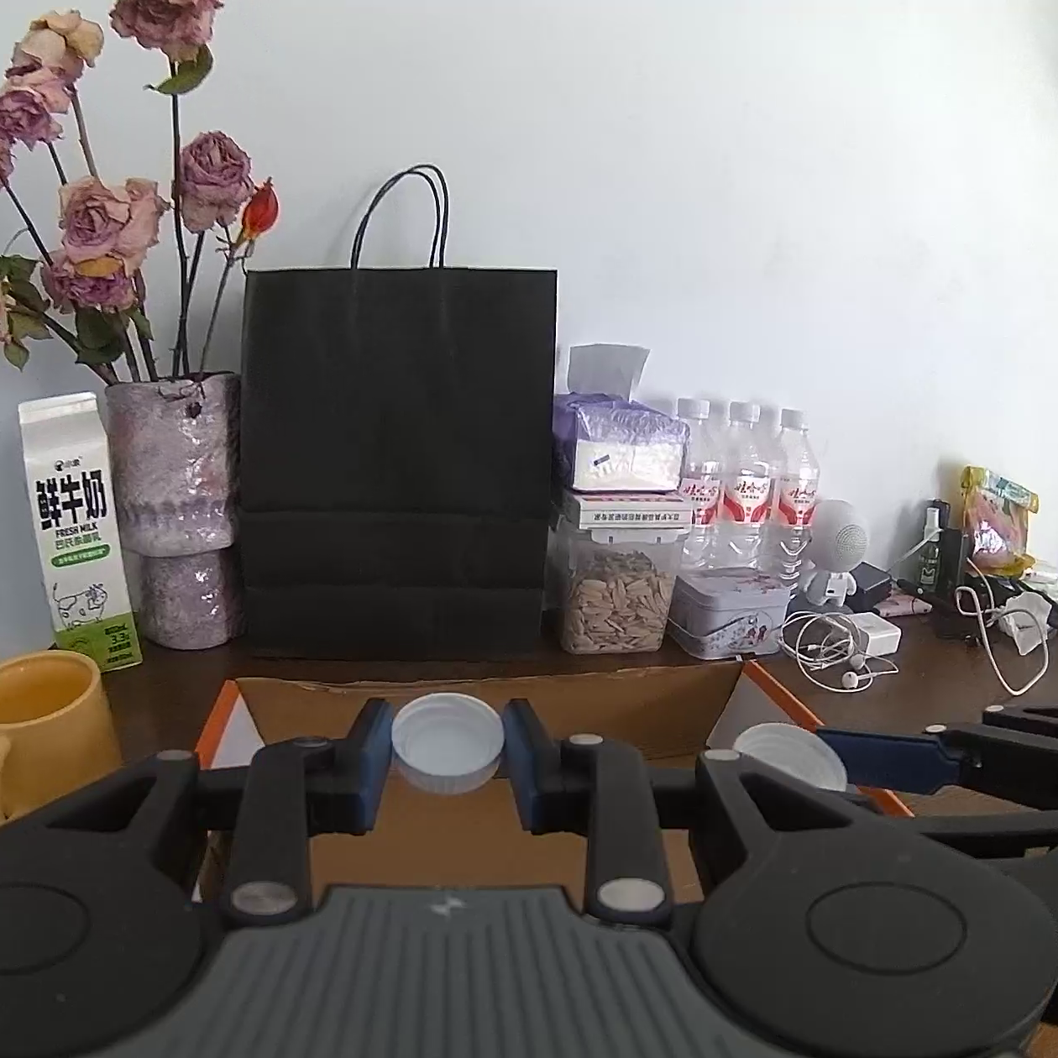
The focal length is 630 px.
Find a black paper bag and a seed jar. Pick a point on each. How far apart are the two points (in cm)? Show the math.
Black paper bag: at (399, 454), depth ≈ 49.0 cm
Seed jar: at (617, 601), depth ≈ 52.3 cm
Offset across the image ≈ 21.8 cm
Depth offset = 52.3 - 49.0 = 3.3 cm
Distance = √(offset across the image² + depth offset²) = √(21.8² + 3.3²) = 22.0 cm
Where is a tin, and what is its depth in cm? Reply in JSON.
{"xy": [730, 618], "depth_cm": 51.9}
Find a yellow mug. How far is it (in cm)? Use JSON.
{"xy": [34, 740], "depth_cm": 27.2}
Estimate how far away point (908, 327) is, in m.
0.577
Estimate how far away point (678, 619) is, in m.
0.552
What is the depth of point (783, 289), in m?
0.561
